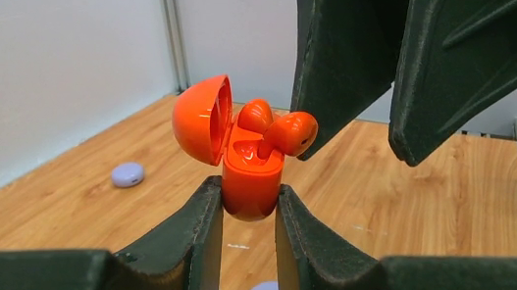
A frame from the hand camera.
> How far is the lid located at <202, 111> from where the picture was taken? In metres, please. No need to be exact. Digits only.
0.12
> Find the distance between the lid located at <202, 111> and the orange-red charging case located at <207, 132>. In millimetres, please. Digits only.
7
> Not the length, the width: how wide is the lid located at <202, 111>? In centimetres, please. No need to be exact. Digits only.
2
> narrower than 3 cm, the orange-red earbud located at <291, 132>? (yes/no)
Yes.
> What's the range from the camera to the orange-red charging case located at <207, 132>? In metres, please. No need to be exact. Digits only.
0.12
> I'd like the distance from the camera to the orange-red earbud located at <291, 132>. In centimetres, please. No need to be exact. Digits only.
12
